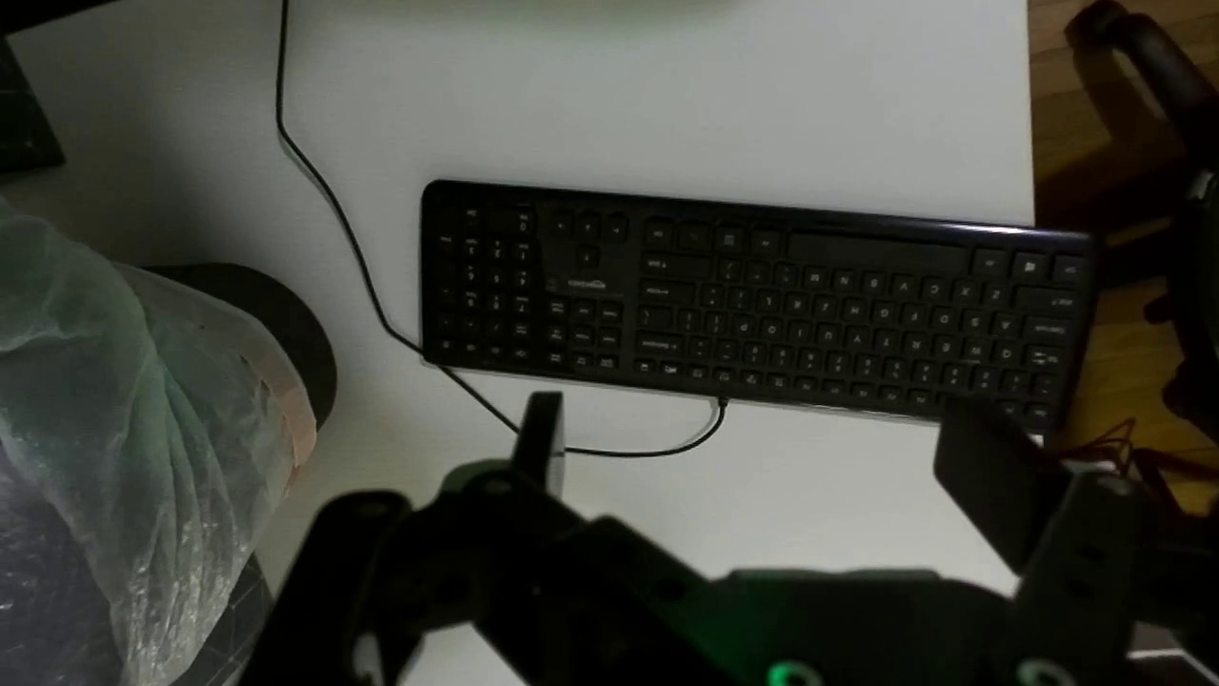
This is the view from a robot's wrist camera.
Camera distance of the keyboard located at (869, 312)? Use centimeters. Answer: about 46.6 cm
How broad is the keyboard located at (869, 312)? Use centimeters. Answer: about 13.4 cm
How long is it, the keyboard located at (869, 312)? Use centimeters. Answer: about 44.9 cm
